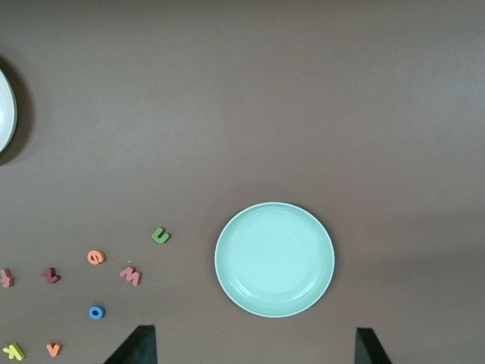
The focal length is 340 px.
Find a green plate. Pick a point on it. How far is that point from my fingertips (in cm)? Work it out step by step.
Where the fingertips would meet: pixel (258, 335), depth ~ 16.4 cm
Green plate: pixel (274, 260), depth ~ 58.1 cm
Ahead = object depth - fingertip depth = 58.1 - 16.4 = 41.7 cm
Right of the fingertips ~ 0.0 cm
Down from the fingertips ~ 2.3 cm
Total distance = sqrt(ahead**2 + right**2 + down**2) = sqrt(41.7**2 + 0.0**2 + 2.3**2) = 41.8 cm
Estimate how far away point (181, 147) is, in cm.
56.2
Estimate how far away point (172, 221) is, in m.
0.583
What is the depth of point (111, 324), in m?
0.618
